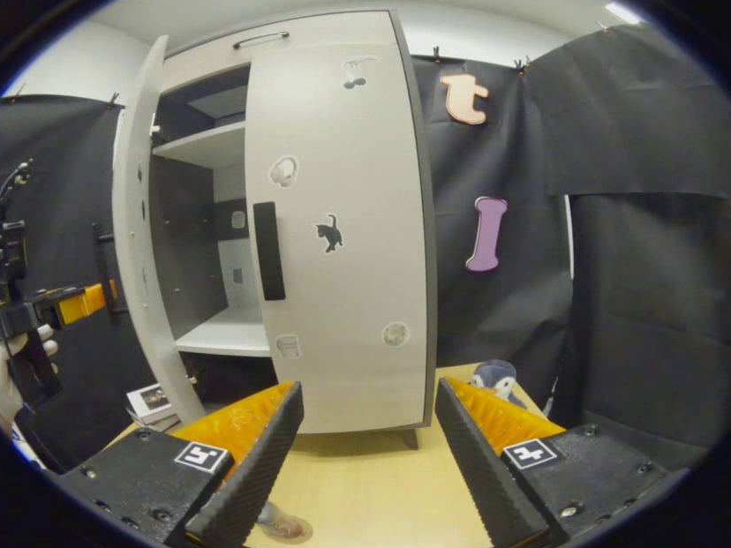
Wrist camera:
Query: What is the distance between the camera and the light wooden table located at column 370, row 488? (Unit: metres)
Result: 0.399
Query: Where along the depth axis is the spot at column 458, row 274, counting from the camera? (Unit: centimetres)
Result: 95.6
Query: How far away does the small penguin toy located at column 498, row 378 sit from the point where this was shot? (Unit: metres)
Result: 0.511
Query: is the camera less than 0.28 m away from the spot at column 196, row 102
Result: no
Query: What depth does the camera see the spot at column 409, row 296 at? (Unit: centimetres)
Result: 41.6
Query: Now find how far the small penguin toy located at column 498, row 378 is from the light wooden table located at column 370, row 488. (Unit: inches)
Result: 14.5
